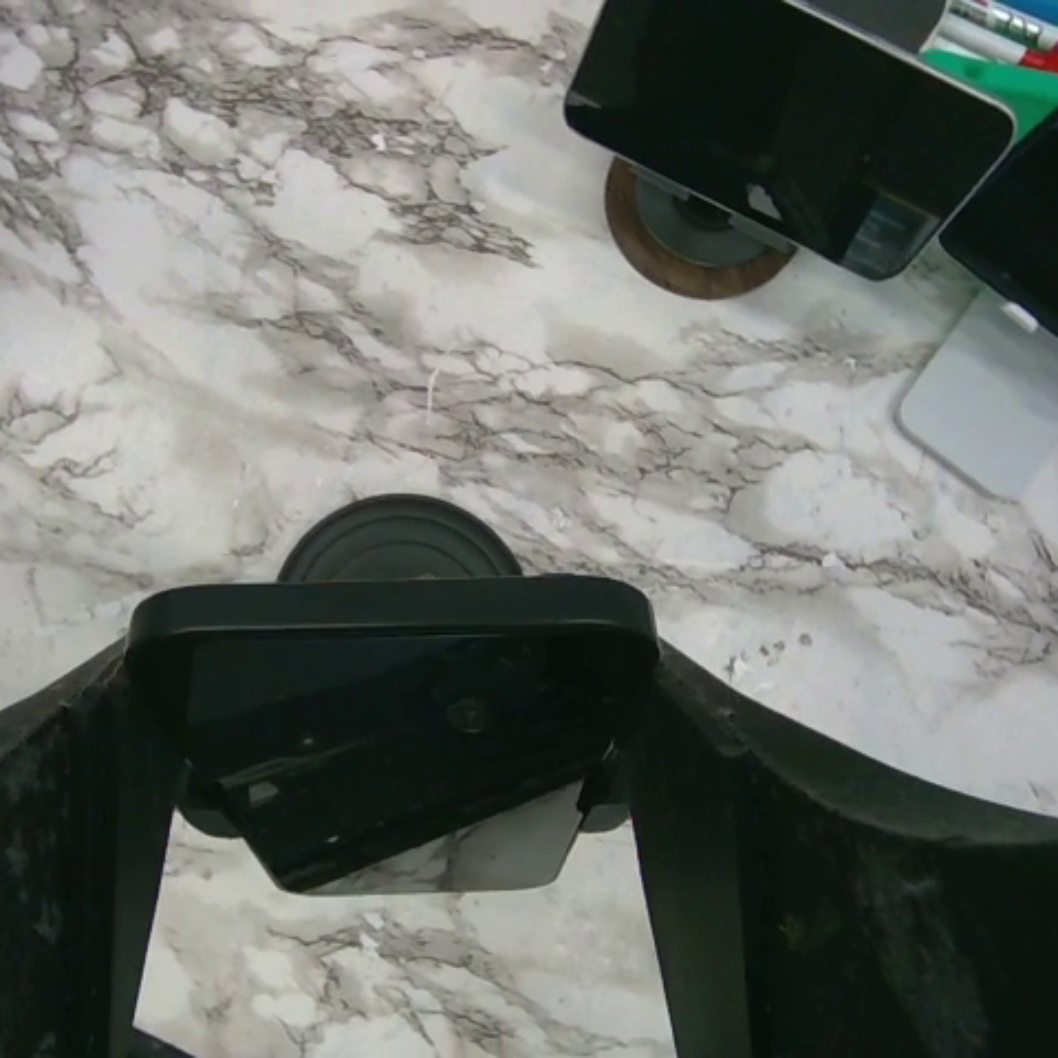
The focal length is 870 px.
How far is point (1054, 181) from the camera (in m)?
0.31
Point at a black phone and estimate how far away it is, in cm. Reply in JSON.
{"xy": [1045, 230], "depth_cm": 32.2}
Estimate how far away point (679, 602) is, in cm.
38.3
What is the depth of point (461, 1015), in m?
0.37
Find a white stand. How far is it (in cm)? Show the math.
Location: (990, 406)
Endpoints: (937, 351), (1057, 440)
Size in pixels = √((1057 - 937)² + (440 - 351)²) = 149 px
Real size ≈ 6.7 cm
Depth = focal length · real size / size in pixels = 870 · 6.7 / 149 = 39.1 cm
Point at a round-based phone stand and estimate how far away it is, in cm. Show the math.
Location: (677, 241)
Endpoints: (604, 203), (763, 283)
Size in pixels = √((763 - 604)² + (283 - 203)²) = 178 px
Real size ≈ 8.1 cm
Depth = focal length · real size / size in pixels = 870 · 8.1 / 178 = 39.6 cm
